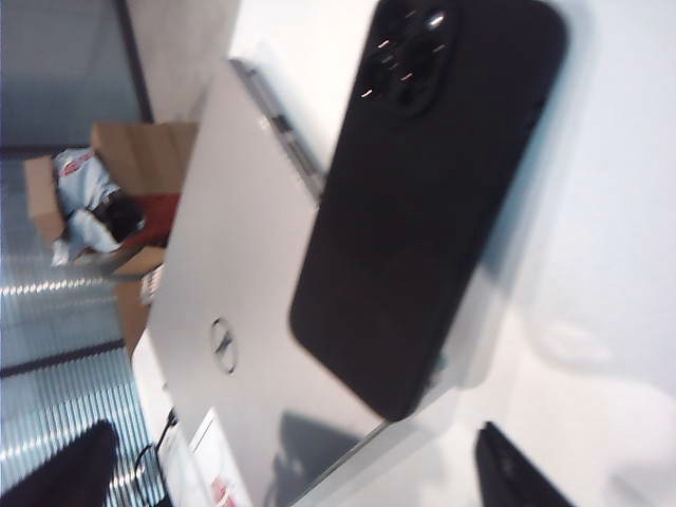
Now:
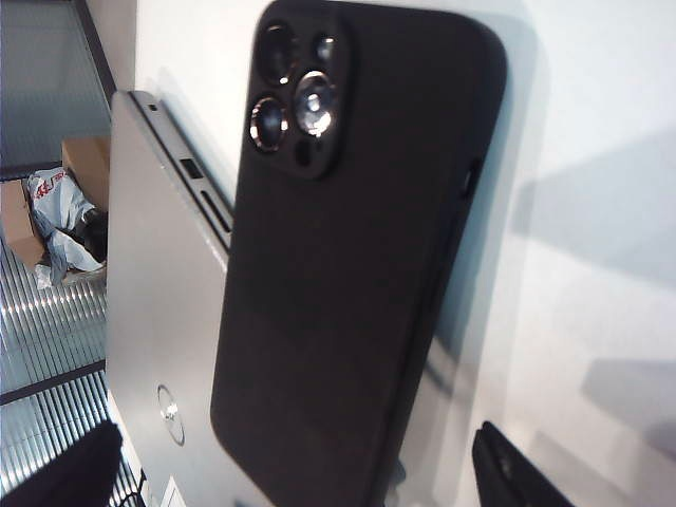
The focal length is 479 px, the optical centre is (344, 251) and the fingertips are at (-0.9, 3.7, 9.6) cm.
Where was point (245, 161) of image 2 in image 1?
[351, 105]
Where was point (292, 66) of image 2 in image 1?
[406, 32]
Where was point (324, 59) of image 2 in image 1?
[434, 27]
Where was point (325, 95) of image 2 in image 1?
[431, 54]
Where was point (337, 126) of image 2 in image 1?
[438, 75]
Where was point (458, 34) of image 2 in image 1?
[539, 11]
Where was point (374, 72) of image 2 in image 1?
[473, 37]
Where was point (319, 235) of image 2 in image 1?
[410, 159]
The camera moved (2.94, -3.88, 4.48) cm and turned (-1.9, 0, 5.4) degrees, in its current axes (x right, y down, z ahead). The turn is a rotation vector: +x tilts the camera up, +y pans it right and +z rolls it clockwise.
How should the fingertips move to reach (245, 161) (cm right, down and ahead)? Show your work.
Match in image 1: (351, 105)
Lens distortion: small
Corrected for the turn = (351, 105) rotated by (1.9, 0, -5.4) degrees = (336, 87)
Disparity in x = 336 - 245 = 91 px
Pixels from centre = 336 - 344 = -8 px
Depth = (focal length * move right - pixels from centre * move ahead) / disparity = (479 * 2.94 - (-8) * 4.48) / 91 = (1408.26 - (-35.84)) / 91 = 1444.1 / 91 = 15.9 cm
Right of the camera = (x - centre x) * depth / focal length = (245 - 344) * 15.9 / 479 = -3.3 cm
Down from the camera = (y - centre y) * depth / focal length = (161 - 251) * 15.9 / 479 = -3.0 cm
From the fingertips = (right, down, depth) - fingertips = (-3.3, -3.0, 15.9) - (-0.9, 3.7, 9.6) = (-2.4, -6.7, 6.3) cm
Between the fingers? no
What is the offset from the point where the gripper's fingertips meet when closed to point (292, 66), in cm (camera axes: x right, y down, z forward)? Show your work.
Match in image 1: (406, 32)
Lens distortion: small
Corrected for the turn = (406, 32) rotated by (1.9, 0, -5.4) degrees = (385, 8)
Disparity in x = 385 - 292 = 93 px
Pixels from centre = 385 - 344 = 41 px
Depth = (focal length * move right - pixels from centre * move ahead) / disparity = (479 * 2.94 - 41 * 4.48) / 93 = (1408.26 - 183.68) / 93 = 1224.58 / 93 = 13.2 cm
Right of the camera = (x - centre x) * depth / focal length = (292 - 344) * 13.2 / 479 = -1.4 cm
Down from the camera = (y - centre y) * depth / focal length = (66 - 251) * 13.2 / 479 = -5.1 cm
From the fingertips = (right, down, depth) - fingertips = (-1.4, -5.1, 13.2) - (-0.9, 3.7, 9.6) = (-0.5, -8.8, 3.6) cm
Between the fingers? no
